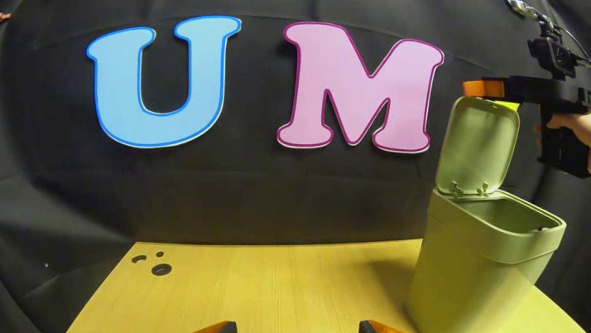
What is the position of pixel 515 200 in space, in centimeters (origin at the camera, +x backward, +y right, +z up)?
(-36.3, 40.6, -5.1)

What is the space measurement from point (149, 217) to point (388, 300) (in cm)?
59.4

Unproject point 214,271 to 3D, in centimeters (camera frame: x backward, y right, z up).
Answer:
(-54.5, -18.8, -26.8)

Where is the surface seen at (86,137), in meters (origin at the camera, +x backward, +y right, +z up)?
(-0.434, -0.439, 0.093)

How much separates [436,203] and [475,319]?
0.741ft

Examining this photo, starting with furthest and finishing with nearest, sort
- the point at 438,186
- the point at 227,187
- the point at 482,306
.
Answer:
1. the point at 227,187
2. the point at 438,186
3. the point at 482,306

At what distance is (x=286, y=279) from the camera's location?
528 mm

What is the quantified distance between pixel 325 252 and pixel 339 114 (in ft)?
1.288

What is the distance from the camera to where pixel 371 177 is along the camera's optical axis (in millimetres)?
570

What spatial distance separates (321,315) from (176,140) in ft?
1.516

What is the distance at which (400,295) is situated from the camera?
0.467m

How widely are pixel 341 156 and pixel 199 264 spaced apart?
43.4 centimetres

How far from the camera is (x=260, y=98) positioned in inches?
18.48

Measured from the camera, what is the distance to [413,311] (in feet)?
1.311

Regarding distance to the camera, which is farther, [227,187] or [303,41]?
[227,187]

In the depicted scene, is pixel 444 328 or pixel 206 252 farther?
pixel 206 252

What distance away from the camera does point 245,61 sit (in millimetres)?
441

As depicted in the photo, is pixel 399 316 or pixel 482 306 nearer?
pixel 482 306

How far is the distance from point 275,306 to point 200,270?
213 millimetres

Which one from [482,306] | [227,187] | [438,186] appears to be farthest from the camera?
[227,187]

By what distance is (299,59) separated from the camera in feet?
1.477

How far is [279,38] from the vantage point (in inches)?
17.10

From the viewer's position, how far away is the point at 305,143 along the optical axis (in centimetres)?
51.3
